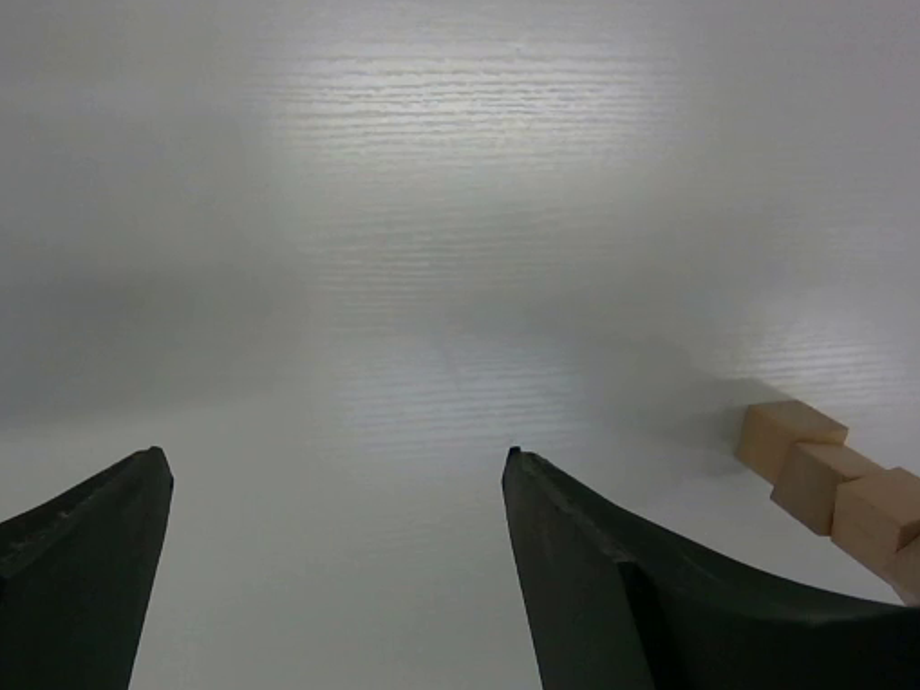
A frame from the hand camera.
The fingertips would come level with the light tan wooden cube at pixel column 886, row 510 after a forward move of 4.9 centimetres.
For alignment with the light tan wooden cube at pixel column 886, row 510, the direction of travel is right.
